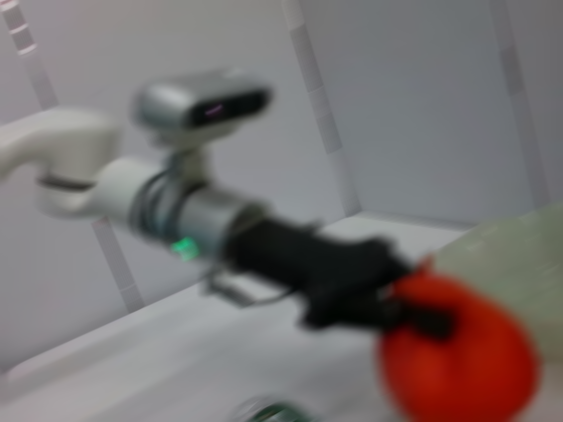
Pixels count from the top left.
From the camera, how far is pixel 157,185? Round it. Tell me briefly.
Around 39 centimeters.
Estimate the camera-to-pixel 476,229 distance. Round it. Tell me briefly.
Maybe 51 centimeters.
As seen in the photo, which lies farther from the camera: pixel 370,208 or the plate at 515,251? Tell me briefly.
Pixel 370,208, I'd say.
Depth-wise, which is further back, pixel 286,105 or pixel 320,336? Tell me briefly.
Pixel 286,105 is further.
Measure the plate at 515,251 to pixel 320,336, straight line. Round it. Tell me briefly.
~20 centimeters
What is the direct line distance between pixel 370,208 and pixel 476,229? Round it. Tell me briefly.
About 38 centimeters.
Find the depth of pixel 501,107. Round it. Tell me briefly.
Approximately 57 centimeters.
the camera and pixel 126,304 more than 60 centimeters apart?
Yes
